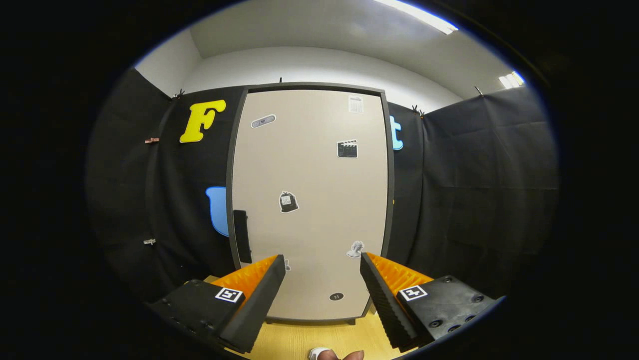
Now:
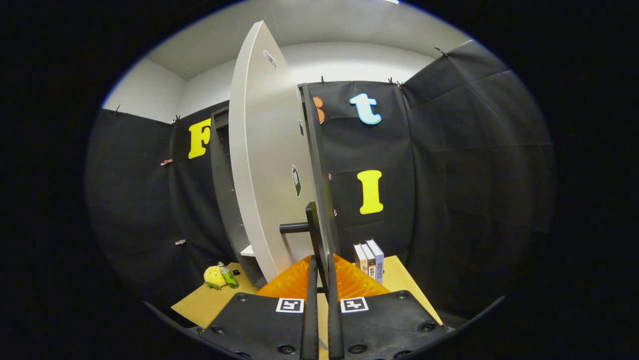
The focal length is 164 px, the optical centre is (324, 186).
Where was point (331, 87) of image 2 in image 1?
hidden
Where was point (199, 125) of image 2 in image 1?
[204, 106]
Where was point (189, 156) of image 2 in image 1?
[181, 139]
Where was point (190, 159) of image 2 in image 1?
[181, 143]
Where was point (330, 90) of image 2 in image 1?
hidden
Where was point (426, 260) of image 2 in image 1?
hidden
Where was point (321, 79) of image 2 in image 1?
hidden
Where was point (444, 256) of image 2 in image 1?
hidden
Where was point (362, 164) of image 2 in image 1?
hidden
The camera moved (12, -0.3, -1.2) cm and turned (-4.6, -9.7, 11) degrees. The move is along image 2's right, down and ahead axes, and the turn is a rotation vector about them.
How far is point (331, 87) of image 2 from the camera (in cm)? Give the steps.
In image 1: hidden, so can't triangulate
Depth: about 89.7 cm
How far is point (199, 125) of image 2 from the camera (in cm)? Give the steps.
In image 1: (204, 106)
Lens distortion: too large to triangulate
Depth: about 81.7 cm
